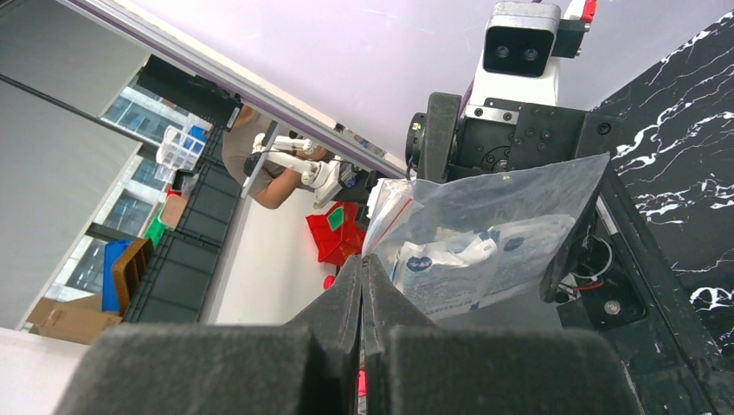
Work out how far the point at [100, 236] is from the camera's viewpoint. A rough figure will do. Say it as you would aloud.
Eight feet
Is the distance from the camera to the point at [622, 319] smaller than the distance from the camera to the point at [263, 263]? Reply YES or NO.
YES
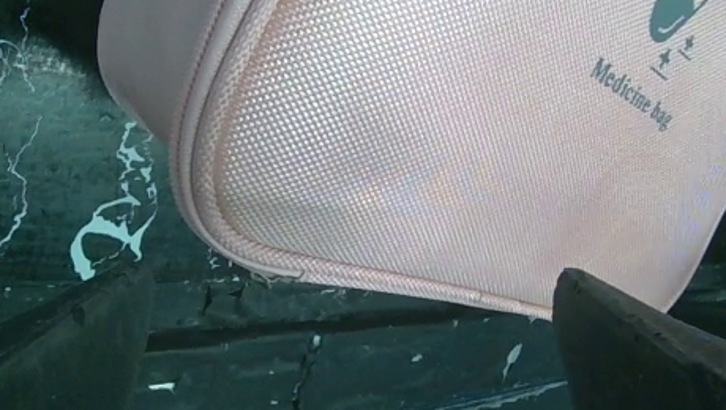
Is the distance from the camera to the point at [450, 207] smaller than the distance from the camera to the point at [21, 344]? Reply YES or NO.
NO
